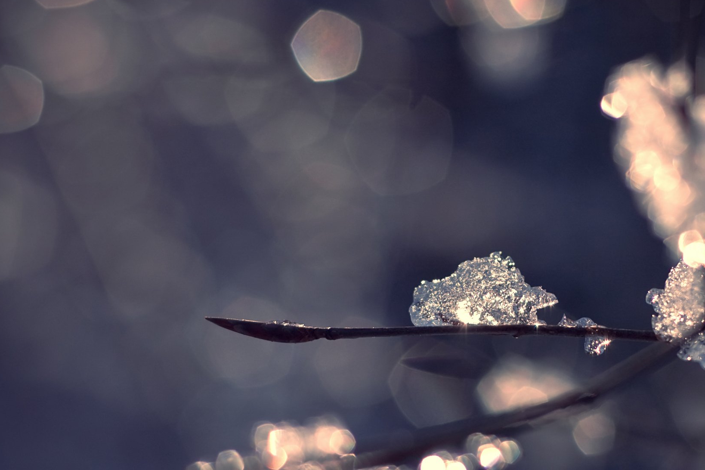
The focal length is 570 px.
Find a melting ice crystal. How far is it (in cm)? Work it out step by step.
Location: (480, 296)
Edges: (412, 301), (553, 295)
Span in pixels = √((553 - 412)² + (301 - 295)²) = 141 px
Real span ≈ 2.5 cm
Depth = focal length · real span / span in pixels = 570 · 2.5 / 141 = 10.1 cm
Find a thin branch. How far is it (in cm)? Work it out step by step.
Location: (338, 334)
Edges: (206, 317), (655, 337)
Span in pixels = √((655 - 206)² + (337 - 317)²) = 449 px
Real span ≈ 5.6 cm
Depth = focal length · real span / span in pixels = 570 · 5.6 / 449 = 7.1 cm
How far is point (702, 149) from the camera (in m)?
0.105
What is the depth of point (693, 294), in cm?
8.5
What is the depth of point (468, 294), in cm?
10.2
